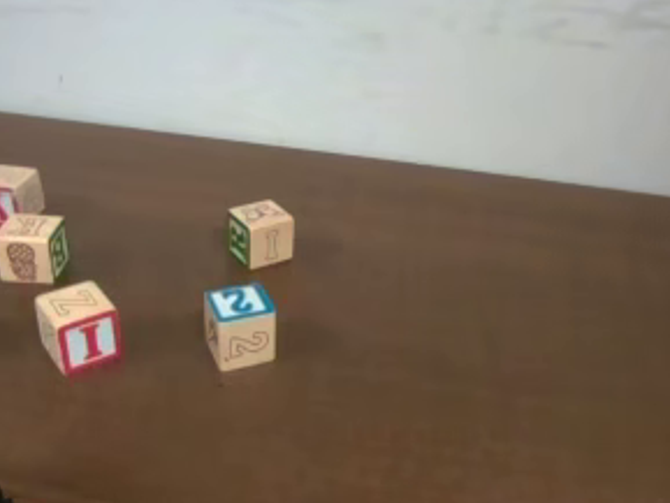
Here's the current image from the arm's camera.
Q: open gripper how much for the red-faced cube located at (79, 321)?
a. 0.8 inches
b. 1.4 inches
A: b.
